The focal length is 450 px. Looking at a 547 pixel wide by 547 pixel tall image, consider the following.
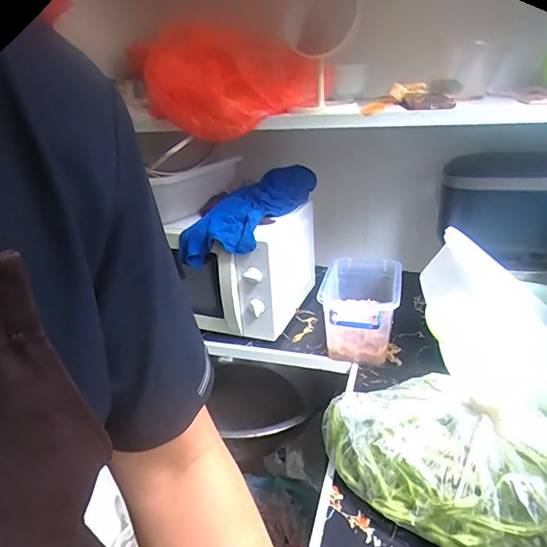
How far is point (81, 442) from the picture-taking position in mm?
224

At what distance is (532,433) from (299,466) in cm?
70.0

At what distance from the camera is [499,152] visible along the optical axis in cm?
63.8

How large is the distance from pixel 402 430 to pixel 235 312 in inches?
16.23

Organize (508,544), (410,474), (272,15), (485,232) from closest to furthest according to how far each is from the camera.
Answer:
1. (508,544)
2. (410,474)
3. (272,15)
4. (485,232)

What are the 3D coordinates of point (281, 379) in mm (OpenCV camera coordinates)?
(24, 309, 1302)

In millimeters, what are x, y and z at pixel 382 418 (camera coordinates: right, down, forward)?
(150, 198, 614)

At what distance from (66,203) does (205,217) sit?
2.162ft

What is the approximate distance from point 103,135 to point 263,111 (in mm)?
530

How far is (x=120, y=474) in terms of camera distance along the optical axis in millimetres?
316

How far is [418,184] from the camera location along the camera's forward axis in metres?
0.913

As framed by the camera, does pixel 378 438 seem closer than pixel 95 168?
No

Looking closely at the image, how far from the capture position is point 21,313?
18.1 centimetres

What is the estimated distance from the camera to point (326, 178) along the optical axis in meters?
1.026

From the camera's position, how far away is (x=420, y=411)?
601 millimetres

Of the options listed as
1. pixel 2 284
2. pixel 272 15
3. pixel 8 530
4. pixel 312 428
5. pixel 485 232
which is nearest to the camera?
pixel 2 284

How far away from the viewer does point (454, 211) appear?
2.604 feet

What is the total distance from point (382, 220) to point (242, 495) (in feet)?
2.585

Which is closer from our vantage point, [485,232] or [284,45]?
[284,45]

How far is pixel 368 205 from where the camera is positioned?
0.999 metres

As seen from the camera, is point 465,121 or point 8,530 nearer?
point 8,530

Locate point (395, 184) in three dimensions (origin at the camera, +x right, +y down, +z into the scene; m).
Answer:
(0.240, -0.175, 0.884)

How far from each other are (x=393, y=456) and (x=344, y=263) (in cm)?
45.7
